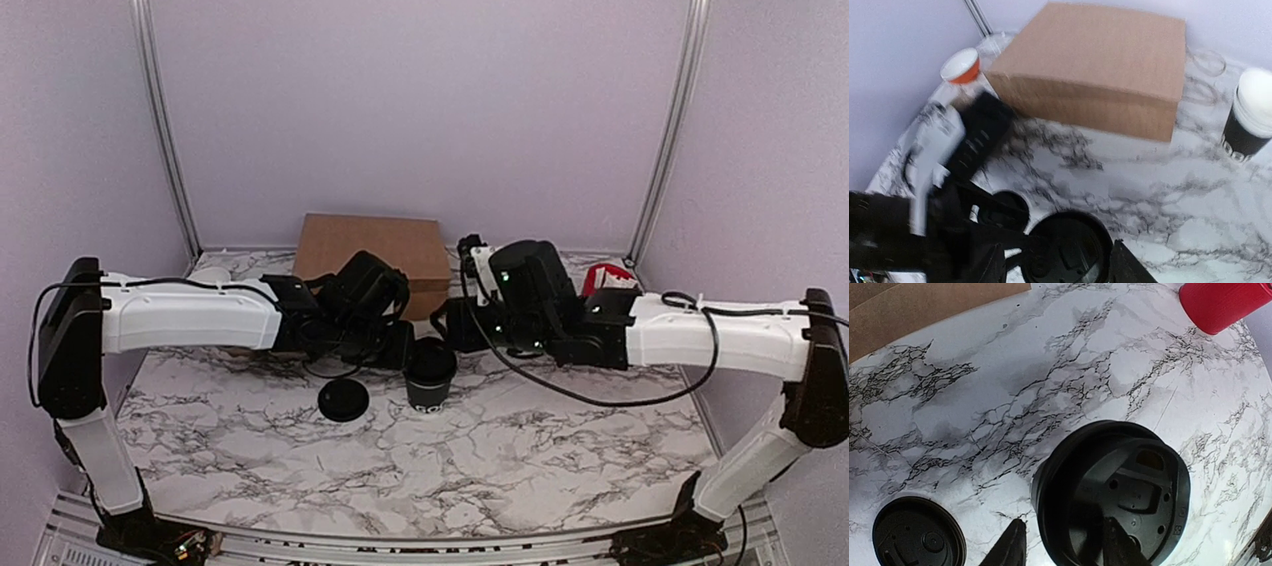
**Question:** How far forward must the end effector still travel before its fingertips come level with the lid at pixel 1114,502? Answer in millimeters. Reply in plain English.
**Answer:** 8 mm along the approach axis.

**Question:** Give me the side offset to the lid at pixel 1114,502, measured from the fingertips. Answer in millimeters. Reply in plain English.
**Answer:** 22 mm to the right, roughly.

